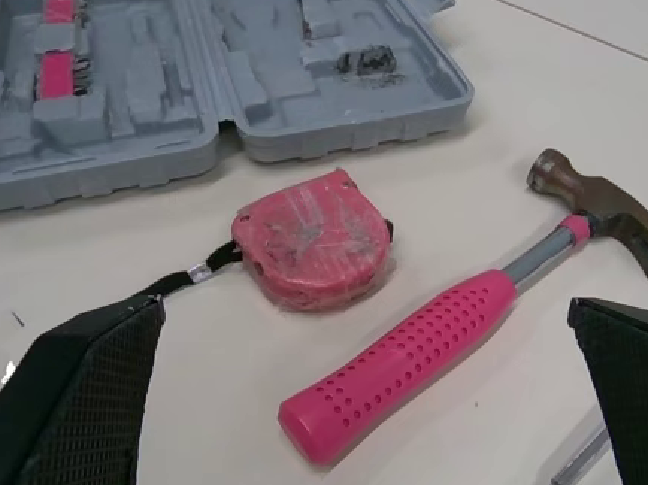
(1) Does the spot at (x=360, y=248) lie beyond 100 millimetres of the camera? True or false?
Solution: True.
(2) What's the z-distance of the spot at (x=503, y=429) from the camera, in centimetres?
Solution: 19.1 centimetres.
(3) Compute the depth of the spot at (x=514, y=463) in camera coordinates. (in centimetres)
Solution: 18.2 centimetres.
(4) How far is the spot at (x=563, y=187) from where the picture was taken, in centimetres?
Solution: 25.3 centimetres.
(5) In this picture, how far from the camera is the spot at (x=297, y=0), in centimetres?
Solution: 38.4 centimetres.
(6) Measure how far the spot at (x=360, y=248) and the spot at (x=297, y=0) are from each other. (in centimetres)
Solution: 22.7 centimetres.
